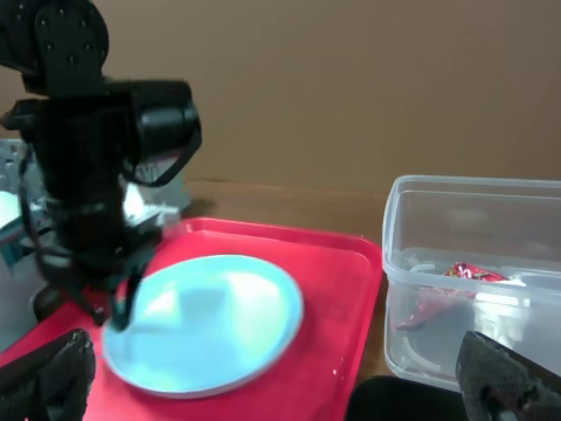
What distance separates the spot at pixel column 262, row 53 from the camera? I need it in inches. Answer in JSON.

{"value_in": 23.1}

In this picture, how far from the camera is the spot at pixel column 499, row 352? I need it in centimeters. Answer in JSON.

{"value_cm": 8.0}

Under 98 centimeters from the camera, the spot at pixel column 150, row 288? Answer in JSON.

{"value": true}

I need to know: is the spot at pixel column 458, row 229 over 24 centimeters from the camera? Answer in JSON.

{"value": true}

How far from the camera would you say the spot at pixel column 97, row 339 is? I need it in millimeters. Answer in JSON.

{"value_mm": 358}

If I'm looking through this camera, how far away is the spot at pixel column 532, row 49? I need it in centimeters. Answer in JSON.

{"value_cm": 47.0}

